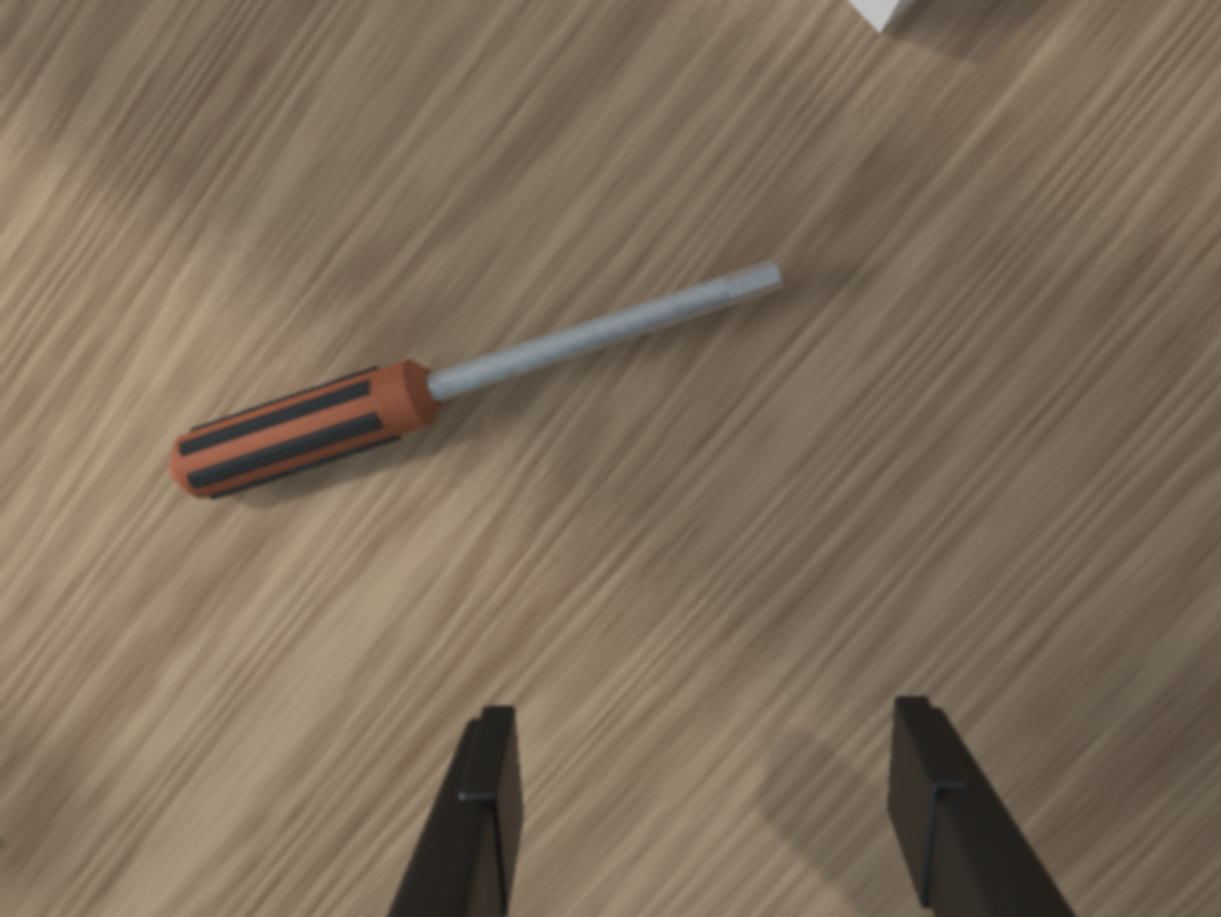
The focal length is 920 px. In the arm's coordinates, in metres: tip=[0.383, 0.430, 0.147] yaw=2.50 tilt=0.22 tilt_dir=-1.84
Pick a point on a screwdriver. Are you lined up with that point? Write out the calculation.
Screwdriver: pixel (413, 395)
Going straight down, the gripper lands at: (710, 628)
Gap right in the image ≈ -0.055 m
Gap up in the image ≈ 0.050 m
Image right, in the arm's axes = (cos(yaw), sin(yaw)) = (cos(2.50), sin(2.50)) = (-0.801, 0.598)
Image up, in the arm's axes = (-sin(yaw), cos(yaw)) = (-0.598, -0.801)
Move = gap right * image right + gap up * image up = -0.055 * (-0.801, 0.598) + 0.050 * (-0.598, -0.801) = (0.014, -0.073) m
New position = tip + move = (0.383, 0.430) + (0.014, -0.073) = (0.397, 0.357) m
Distance to move = sqrt(0.014^2 + (-0.073)^2) = 0.074 m
Lined up (within 0.02 m)? 0.074 >= 0.02, so no
